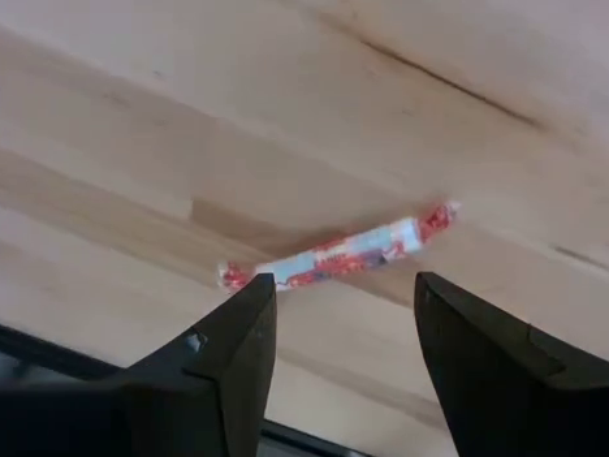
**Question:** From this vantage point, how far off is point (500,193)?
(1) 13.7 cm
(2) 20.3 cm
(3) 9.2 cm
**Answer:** 1

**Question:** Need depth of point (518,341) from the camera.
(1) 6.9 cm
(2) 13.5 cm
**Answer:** 1

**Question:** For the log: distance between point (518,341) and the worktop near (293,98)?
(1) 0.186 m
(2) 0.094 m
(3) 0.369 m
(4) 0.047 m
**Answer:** 2

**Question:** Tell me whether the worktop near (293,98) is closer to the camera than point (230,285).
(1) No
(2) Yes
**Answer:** 2

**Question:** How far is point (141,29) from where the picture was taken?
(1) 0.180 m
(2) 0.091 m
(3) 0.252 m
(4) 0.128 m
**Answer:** 4

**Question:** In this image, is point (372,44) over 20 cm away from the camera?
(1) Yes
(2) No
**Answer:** 2

